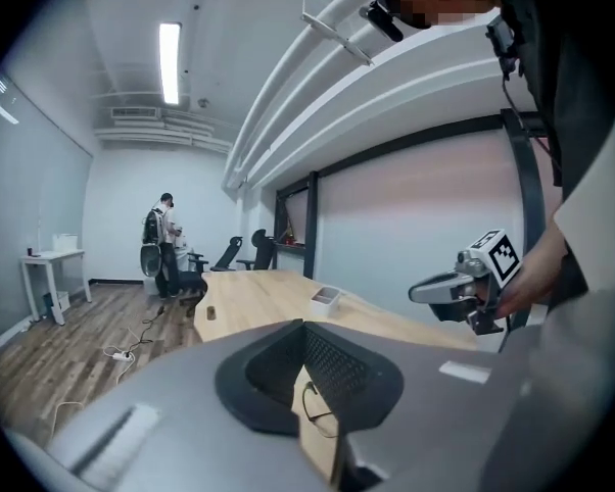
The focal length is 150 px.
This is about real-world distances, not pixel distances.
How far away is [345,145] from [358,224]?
665 mm

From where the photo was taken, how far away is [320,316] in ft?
1.908

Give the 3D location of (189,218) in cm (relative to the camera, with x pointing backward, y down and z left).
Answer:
(-256.2, -54.1, 233.0)

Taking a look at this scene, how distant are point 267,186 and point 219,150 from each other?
1596mm

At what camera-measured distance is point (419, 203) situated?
868 mm

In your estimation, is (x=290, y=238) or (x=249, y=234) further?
(x=249, y=234)

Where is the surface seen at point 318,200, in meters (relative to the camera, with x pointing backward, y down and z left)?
(-1.721, -0.522, -0.124)

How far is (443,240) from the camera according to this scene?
74.8 cm

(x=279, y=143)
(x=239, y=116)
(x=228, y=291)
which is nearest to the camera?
(x=228, y=291)

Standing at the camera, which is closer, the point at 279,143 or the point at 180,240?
the point at 279,143

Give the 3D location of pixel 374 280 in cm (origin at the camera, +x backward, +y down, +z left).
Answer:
(-114.2, 26.8, -52.5)

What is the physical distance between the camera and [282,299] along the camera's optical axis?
73.6 cm

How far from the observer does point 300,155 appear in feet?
4.583

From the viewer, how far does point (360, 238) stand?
1.270m

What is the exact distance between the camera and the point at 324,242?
5.367 feet

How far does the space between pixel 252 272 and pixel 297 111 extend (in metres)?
1.368

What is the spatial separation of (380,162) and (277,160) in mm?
1312

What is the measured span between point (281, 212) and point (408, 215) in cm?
191.3

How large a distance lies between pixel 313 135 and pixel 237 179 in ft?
5.836

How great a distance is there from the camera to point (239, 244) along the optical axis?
2.240 m

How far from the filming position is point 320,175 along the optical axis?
65.09 inches

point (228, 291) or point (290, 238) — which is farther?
point (290, 238)

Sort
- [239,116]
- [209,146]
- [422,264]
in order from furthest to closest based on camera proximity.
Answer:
[209,146] → [239,116] → [422,264]
